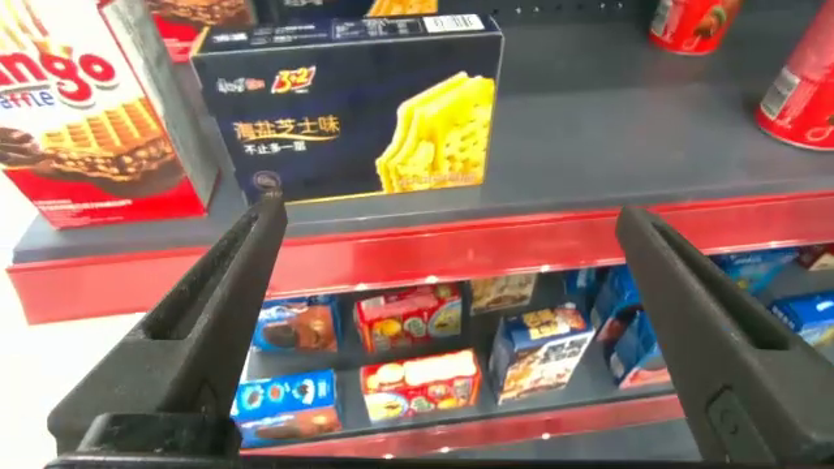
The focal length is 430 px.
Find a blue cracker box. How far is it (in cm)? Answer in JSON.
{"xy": [359, 111], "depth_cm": 23.1}
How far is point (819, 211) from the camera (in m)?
0.30
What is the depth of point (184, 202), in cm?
25.5
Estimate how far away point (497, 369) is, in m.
0.53
